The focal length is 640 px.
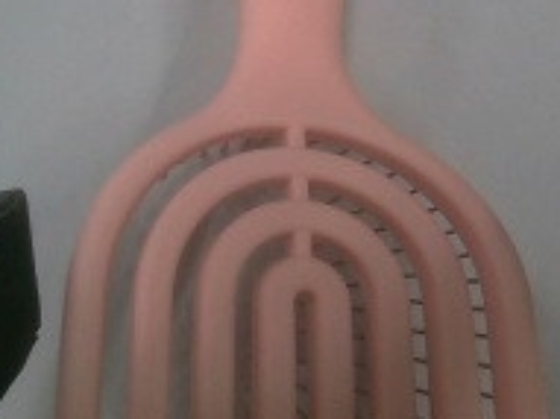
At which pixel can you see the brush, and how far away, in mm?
[300,320], 104 mm

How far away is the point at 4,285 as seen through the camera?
0.267 feet

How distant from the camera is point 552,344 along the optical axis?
0.140 metres

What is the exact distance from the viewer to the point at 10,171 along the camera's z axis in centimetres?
13.1

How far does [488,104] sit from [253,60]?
0.063 meters

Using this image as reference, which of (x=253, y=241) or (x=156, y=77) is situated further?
(x=156, y=77)

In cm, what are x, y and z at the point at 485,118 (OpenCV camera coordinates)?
(4.7, -2.1, 14.6)

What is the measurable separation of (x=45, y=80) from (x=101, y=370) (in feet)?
0.237

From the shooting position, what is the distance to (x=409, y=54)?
14.7cm

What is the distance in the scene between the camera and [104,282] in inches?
3.85

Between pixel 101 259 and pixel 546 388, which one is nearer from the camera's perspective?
pixel 101 259

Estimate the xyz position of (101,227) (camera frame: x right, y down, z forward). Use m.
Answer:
(-0.027, 0.003, 0.093)

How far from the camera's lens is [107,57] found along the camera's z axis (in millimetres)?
138

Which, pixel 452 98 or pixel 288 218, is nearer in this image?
pixel 288 218

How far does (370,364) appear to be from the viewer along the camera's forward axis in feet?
0.336

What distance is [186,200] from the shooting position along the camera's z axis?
10.1cm

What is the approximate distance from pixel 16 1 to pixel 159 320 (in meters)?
0.087
